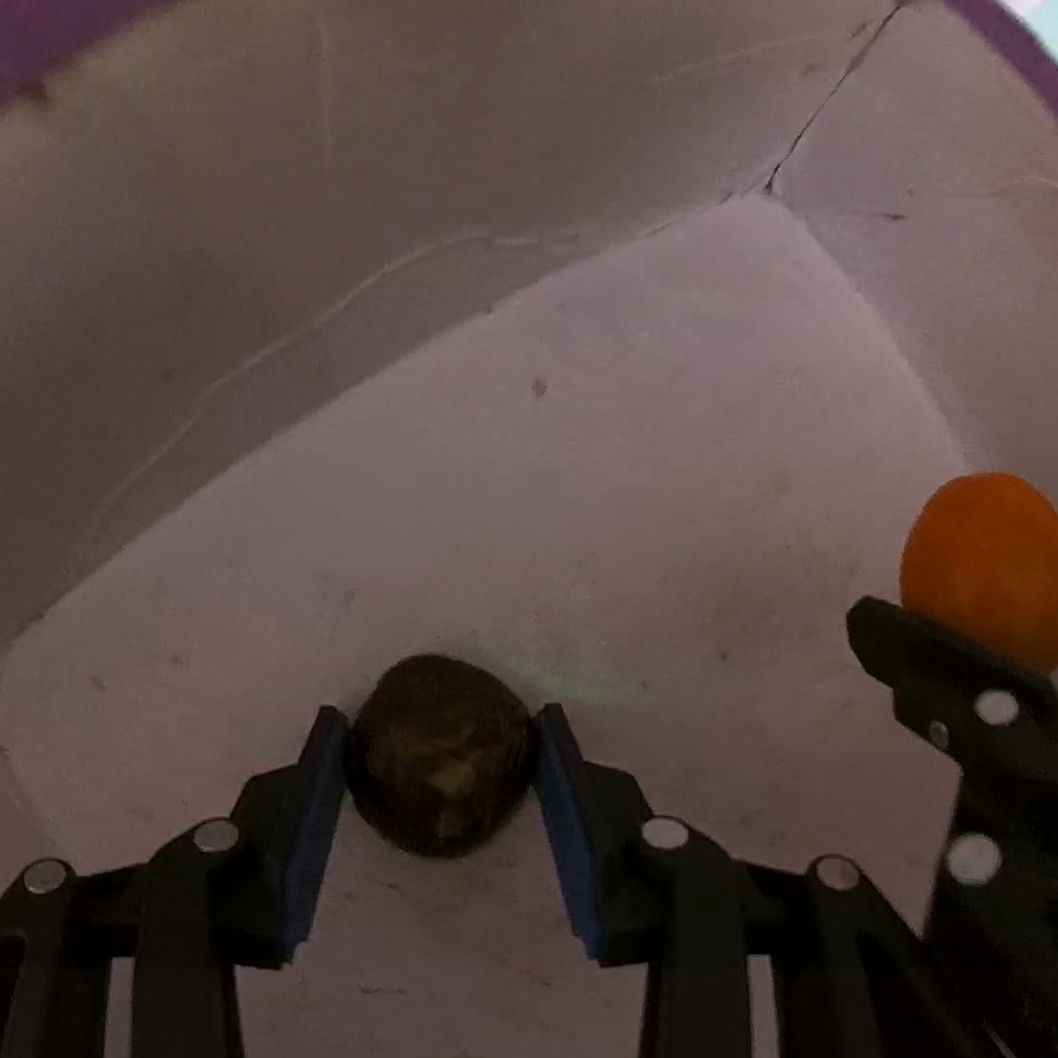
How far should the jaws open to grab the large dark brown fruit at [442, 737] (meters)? 0.03 meters
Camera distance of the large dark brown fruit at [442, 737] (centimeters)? 10 centimeters
